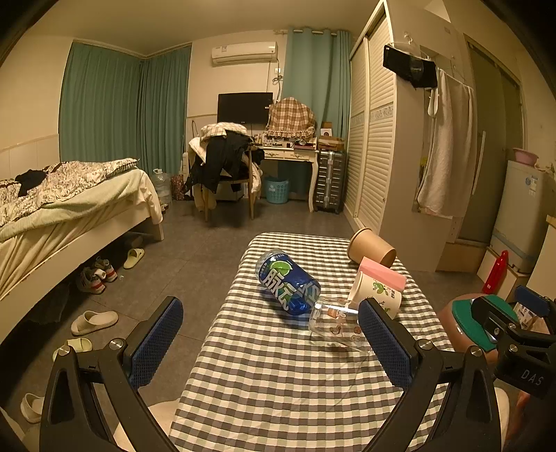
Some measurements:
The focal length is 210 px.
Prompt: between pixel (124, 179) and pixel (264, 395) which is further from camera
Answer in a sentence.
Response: Of pixel (124, 179) and pixel (264, 395), the more distant from the viewpoint is pixel (124, 179).

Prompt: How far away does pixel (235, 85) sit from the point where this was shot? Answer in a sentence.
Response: In camera coordinates, pixel (235, 85) has a depth of 2272 mm.

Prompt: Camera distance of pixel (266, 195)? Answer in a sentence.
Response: Relative to the camera, pixel (266, 195) sits at a depth of 2651 mm.

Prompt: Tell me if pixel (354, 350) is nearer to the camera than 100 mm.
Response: no

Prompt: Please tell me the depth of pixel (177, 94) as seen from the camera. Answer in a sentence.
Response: The z-distance from the camera to pixel (177, 94) is 2435 mm.

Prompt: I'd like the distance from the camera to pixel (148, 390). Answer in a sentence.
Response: In this image, the depth of pixel (148, 390) is roughly 535 mm.

